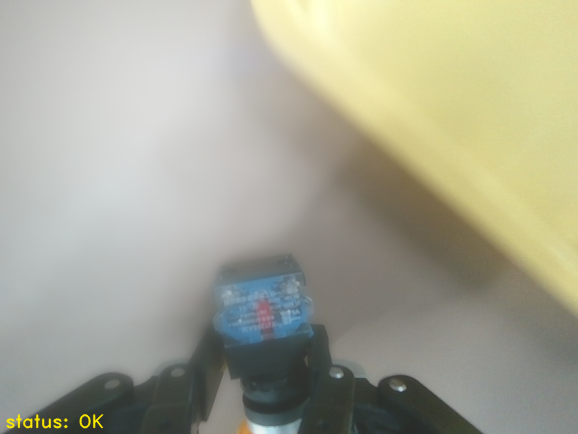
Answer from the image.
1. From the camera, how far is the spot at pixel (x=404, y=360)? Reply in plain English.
The depth is 17.6 centimetres.
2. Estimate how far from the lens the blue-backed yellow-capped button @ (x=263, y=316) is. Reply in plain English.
Looks like 13.2 centimetres.
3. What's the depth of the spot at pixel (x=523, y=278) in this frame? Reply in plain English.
Roughly 17.4 centimetres from the viewpoint.
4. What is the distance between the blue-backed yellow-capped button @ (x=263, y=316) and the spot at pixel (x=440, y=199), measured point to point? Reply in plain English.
I get 9.7 centimetres.
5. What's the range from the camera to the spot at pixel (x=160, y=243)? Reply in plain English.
About 15.3 centimetres from the camera.
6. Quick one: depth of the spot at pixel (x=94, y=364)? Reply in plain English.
15.8 centimetres from the camera.
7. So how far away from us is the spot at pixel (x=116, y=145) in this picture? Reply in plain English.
That's 14.4 centimetres.
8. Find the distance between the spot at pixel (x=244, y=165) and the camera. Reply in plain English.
About 15.1 centimetres.
